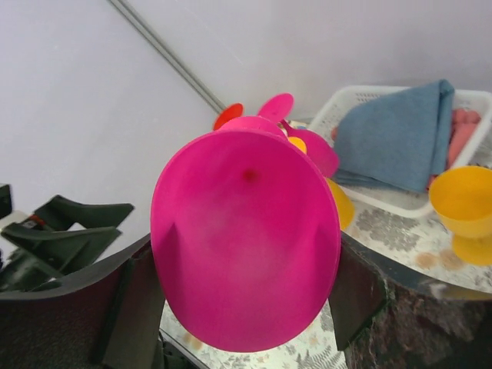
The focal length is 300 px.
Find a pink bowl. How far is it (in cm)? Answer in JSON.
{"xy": [244, 227], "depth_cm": 14.6}
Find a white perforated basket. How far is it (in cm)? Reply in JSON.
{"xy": [330, 117], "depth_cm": 74.4}
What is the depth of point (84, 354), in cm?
6.5
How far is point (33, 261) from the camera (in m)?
0.38
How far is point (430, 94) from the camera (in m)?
0.51
